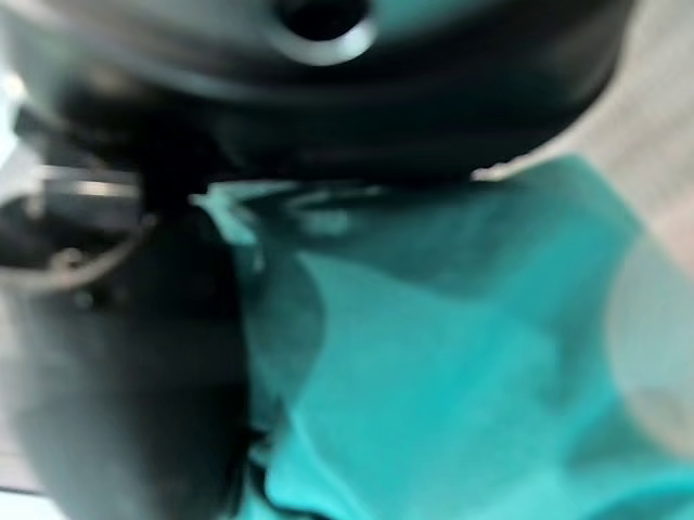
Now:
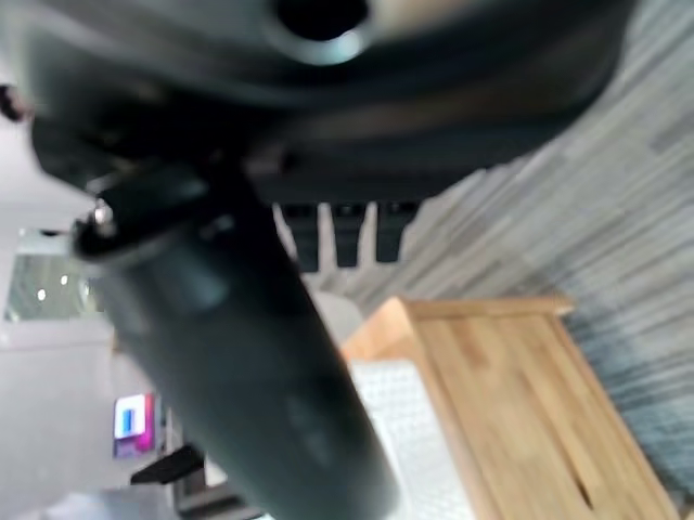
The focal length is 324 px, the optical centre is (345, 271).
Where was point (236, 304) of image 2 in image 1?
moved
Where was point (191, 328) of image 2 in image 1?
moved
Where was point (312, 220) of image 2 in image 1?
moved
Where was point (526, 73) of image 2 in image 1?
on the gripper
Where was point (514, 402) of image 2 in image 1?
out of view
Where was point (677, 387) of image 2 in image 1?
out of view
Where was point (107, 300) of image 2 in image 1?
moved
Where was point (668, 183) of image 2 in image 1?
out of view
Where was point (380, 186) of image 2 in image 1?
on the gripper
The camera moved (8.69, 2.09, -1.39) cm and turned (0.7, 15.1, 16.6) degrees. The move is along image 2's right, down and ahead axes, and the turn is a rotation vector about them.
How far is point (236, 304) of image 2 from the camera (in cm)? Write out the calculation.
Match in image 1: it moved, so can't triangulate
Estimated depth: about 7.2 cm
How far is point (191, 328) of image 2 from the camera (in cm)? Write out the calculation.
Match in image 1: it moved, so can't triangulate
Estimated depth: about 7.0 cm
